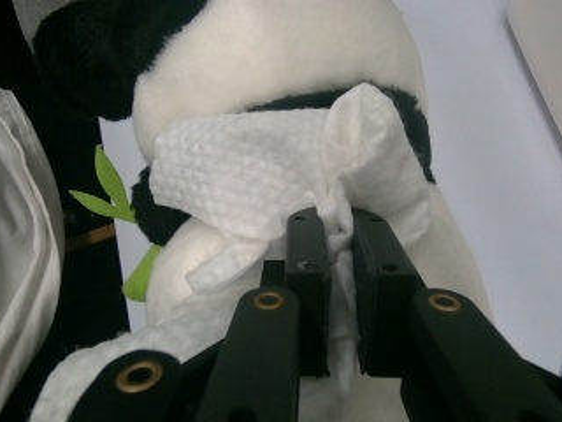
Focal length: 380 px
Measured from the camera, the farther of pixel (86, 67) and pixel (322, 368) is pixel (86, 67).
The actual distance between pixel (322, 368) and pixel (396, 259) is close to 2.6cm.
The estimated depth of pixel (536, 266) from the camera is 22.0cm.
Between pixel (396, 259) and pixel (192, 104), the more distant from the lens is pixel (192, 104).
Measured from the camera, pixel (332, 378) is 7.7cm away.
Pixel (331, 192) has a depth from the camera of 9.0cm.
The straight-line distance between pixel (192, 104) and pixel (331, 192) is 6.3cm.
